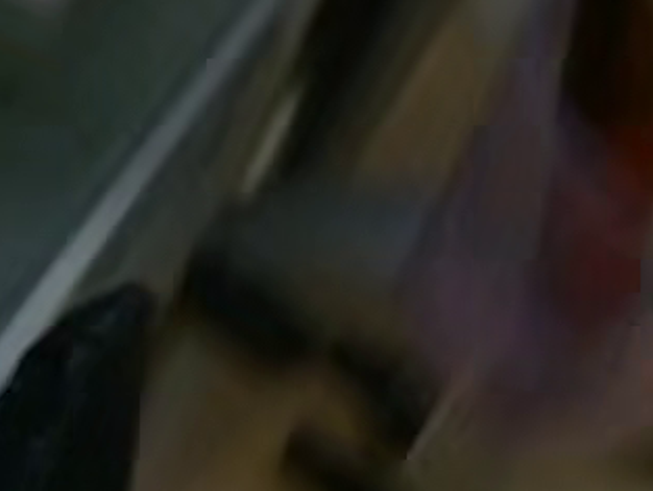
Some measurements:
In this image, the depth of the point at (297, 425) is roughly 78.3cm.
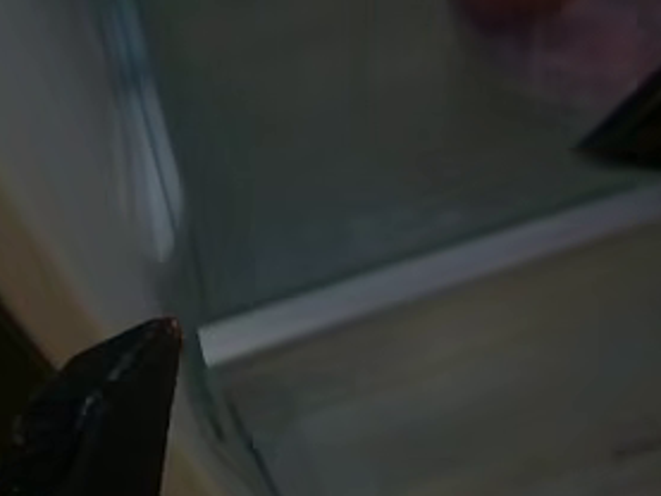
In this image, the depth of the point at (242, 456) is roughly 30.1cm.
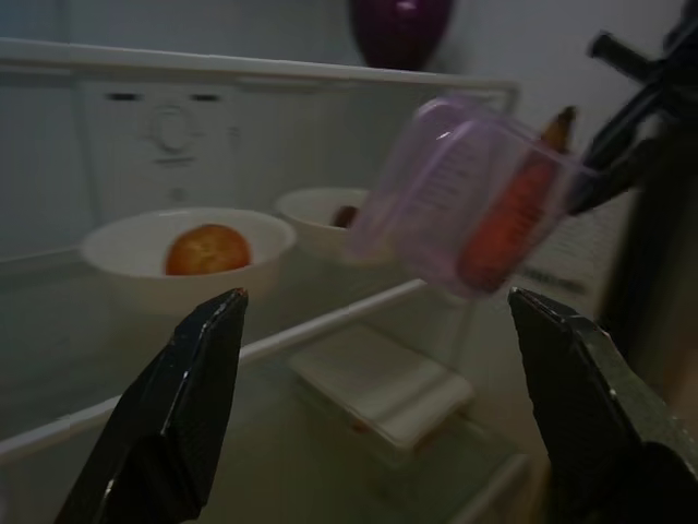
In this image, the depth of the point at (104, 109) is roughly 39.1cm.
